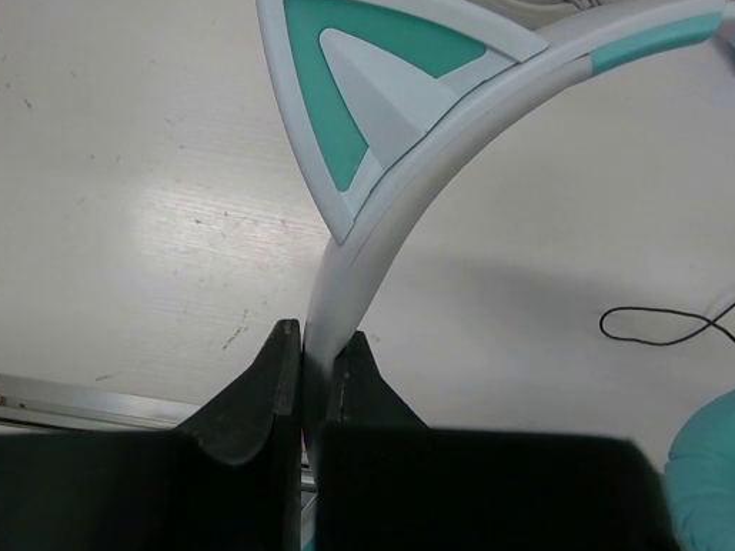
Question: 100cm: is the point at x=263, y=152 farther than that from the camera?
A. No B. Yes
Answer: A

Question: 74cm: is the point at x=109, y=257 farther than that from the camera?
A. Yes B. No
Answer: B

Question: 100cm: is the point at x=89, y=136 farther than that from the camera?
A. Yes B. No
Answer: B

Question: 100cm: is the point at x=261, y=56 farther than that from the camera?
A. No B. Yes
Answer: A

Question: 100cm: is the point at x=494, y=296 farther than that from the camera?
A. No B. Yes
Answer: A

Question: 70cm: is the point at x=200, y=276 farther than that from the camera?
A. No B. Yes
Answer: A

